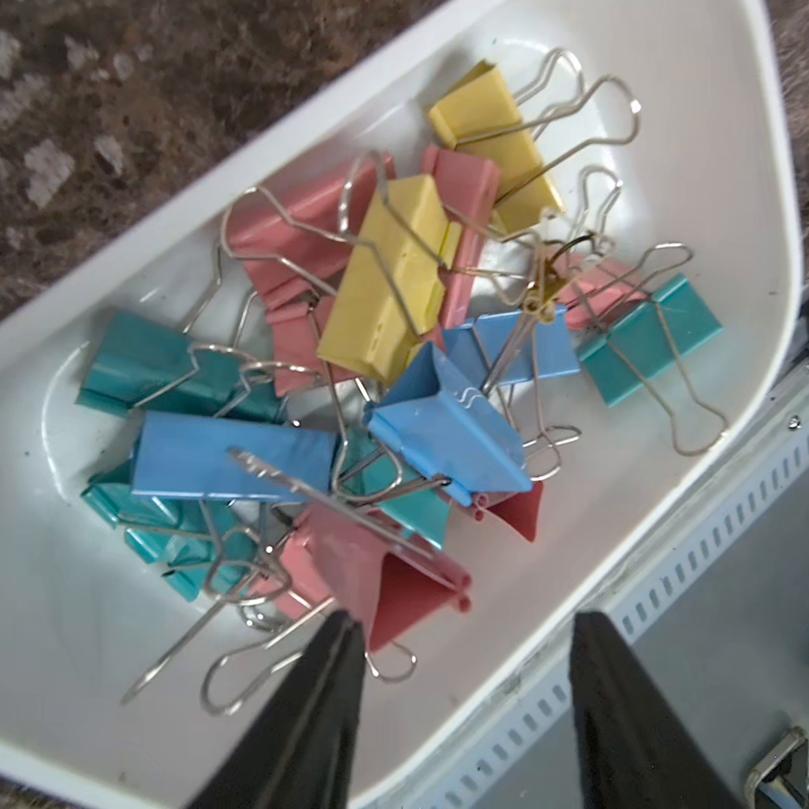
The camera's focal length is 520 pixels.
In reality, the yellow clip at (369,341) is 3 cm wide.
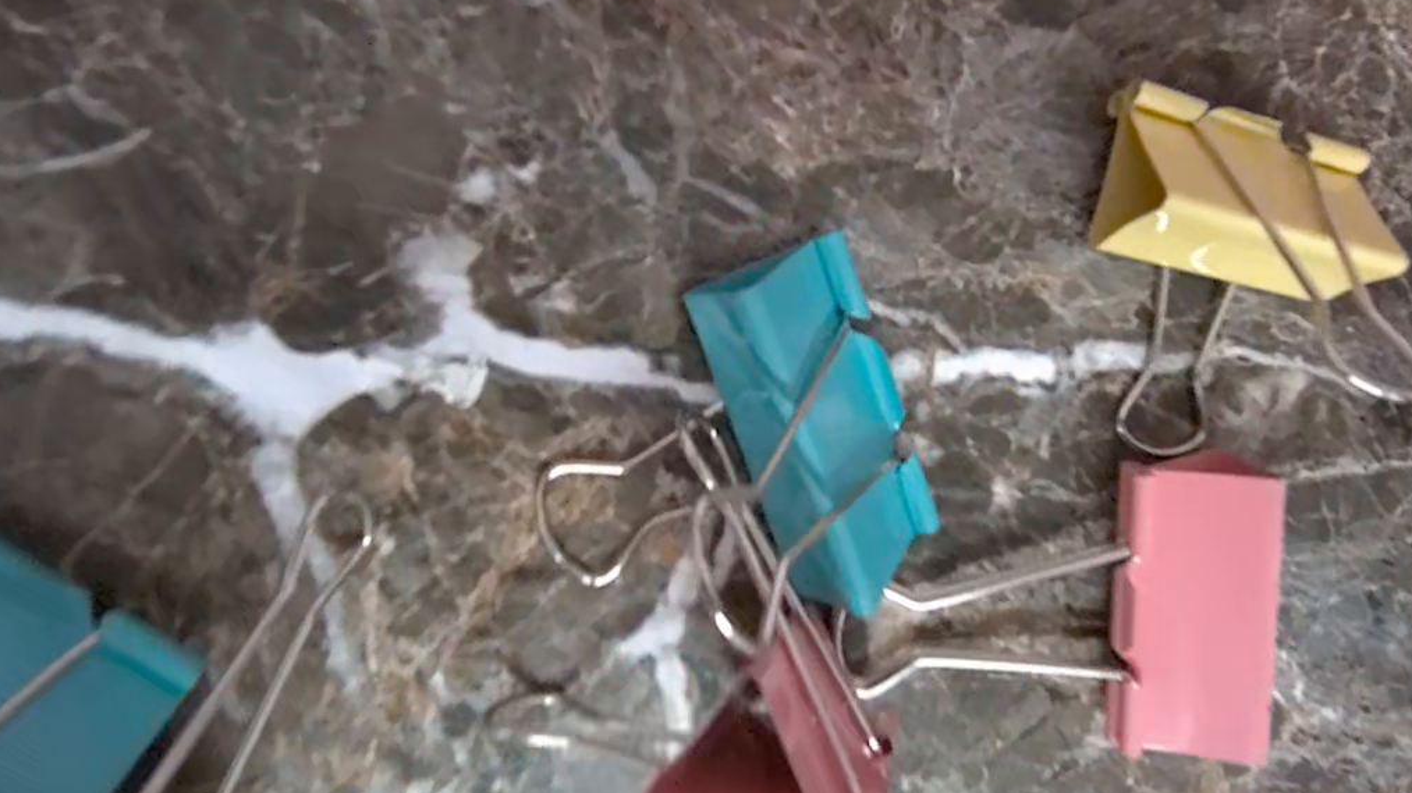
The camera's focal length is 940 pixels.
In reality, the teal clip at (781,319) is 3 cm wide.
